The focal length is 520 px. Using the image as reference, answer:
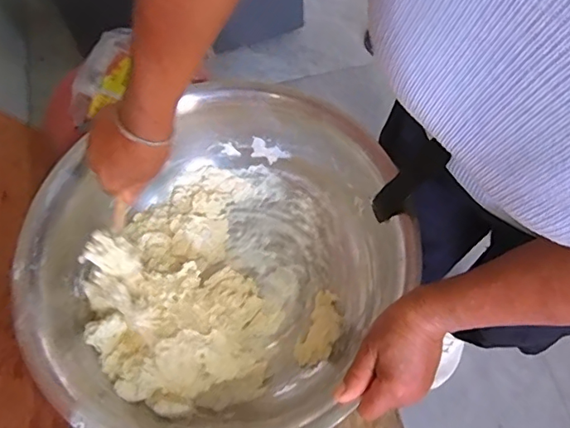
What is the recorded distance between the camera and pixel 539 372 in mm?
1125

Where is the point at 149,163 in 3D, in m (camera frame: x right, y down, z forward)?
(-0.131, -0.050, 0.520)

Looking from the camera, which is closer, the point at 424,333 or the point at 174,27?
the point at 174,27

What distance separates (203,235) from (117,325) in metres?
0.144

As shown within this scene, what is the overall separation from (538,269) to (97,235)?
428 millimetres

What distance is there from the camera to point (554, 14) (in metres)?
0.192

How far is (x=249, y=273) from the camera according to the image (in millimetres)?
645

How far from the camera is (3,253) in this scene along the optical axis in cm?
58.1

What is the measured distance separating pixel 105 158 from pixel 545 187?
40.8 centimetres

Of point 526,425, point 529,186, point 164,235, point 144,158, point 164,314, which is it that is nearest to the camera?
point 529,186

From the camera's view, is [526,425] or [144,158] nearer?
[144,158]

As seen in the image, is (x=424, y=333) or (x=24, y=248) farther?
(x=24, y=248)

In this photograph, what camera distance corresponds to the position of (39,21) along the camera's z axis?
149.0 centimetres

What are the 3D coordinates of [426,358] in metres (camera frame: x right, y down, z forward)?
(0.123, 0.124, 0.447)

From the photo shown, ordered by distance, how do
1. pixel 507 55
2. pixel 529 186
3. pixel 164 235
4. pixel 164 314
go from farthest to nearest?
1. pixel 164 235
2. pixel 164 314
3. pixel 529 186
4. pixel 507 55

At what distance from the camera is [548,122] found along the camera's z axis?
21.8cm

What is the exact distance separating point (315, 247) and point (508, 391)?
724 millimetres

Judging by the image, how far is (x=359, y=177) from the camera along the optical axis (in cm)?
59.1

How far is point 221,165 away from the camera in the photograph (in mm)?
682

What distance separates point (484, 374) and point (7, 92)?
134.4 centimetres

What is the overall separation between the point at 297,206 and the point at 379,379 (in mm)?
289

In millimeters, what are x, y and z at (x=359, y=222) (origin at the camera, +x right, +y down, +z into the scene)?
(91, 10, 627)

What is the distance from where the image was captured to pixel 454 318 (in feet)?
1.371
